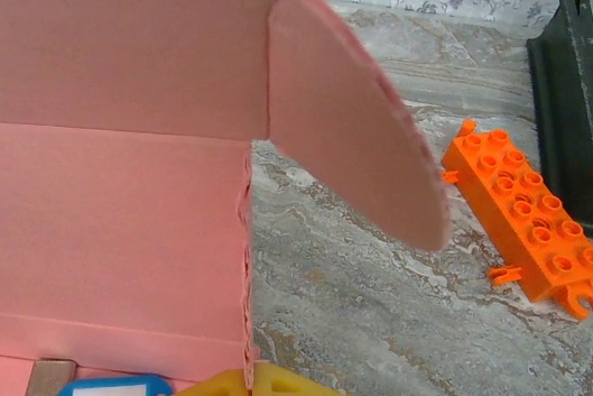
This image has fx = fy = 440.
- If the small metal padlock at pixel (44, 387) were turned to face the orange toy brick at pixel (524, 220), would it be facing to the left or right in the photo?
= right
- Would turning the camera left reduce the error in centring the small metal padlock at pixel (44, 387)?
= yes
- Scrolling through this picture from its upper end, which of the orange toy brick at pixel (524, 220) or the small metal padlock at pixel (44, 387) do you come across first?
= the orange toy brick
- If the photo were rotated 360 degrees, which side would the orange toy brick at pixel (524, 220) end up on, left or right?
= right
